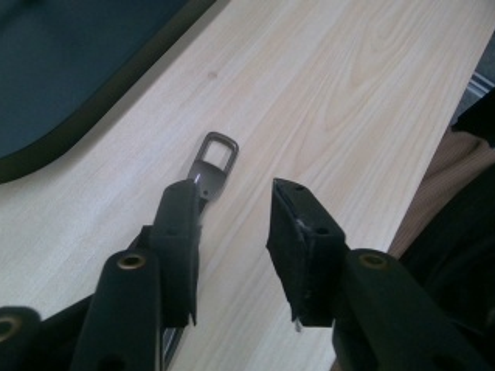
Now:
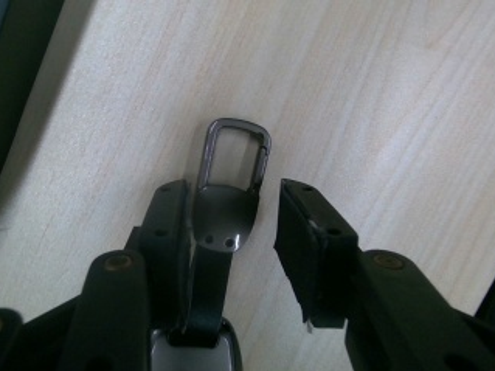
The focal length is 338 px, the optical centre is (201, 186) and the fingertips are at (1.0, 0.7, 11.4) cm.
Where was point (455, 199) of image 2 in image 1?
[353, 204]
